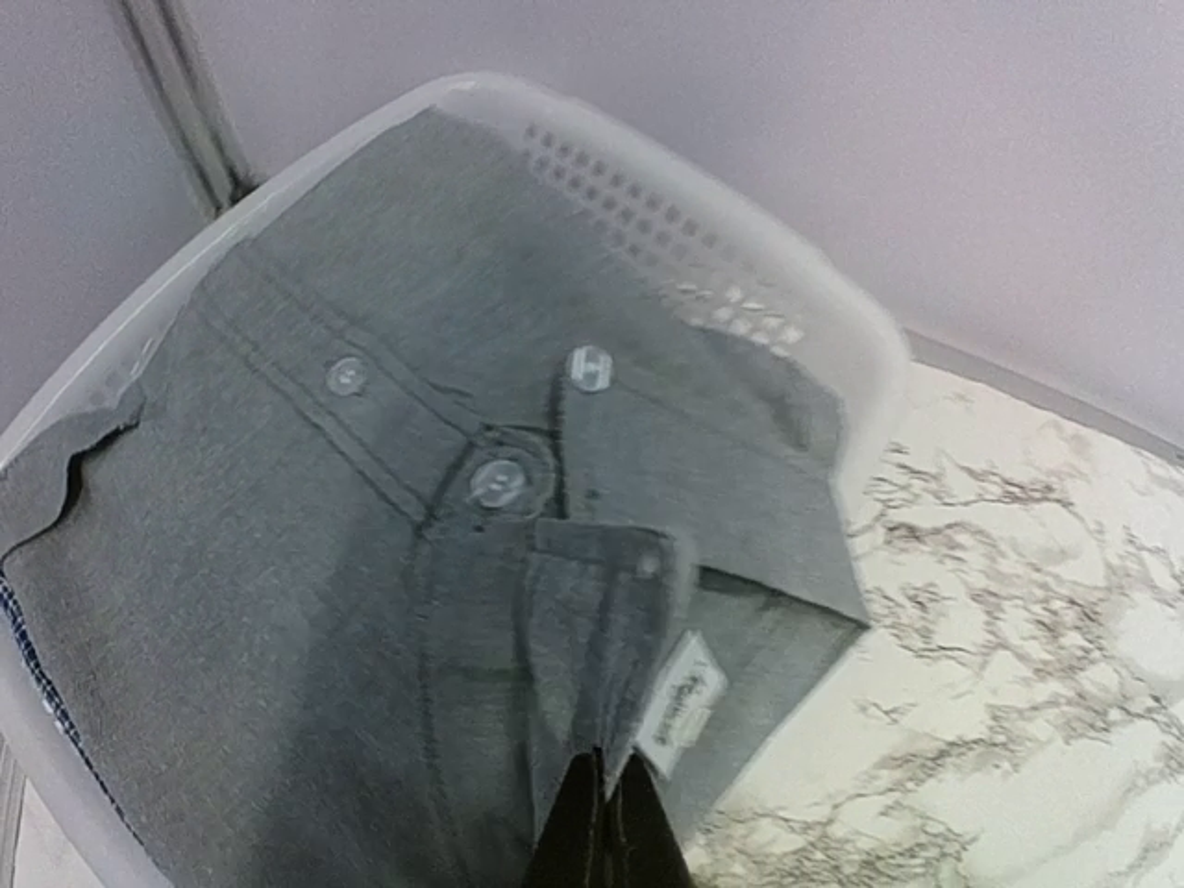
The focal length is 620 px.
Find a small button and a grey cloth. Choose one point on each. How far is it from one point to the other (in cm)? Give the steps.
Small button: pixel (500, 481), depth ~ 15.4 cm
Grey cloth: pixel (335, 670), depth ~ 13.7 cm
Difference across the image ~ 6.1 cm
Depth difference = 15.4 - 13.7 = 1.7 cm
Distance = sqrt(difference across the image**2 + depth difference**2) = sqrt(6.1**2 + 1.7**2) = 6.3 cm
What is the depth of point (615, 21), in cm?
23.7
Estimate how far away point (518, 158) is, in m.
0.202
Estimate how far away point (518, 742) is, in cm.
12.7
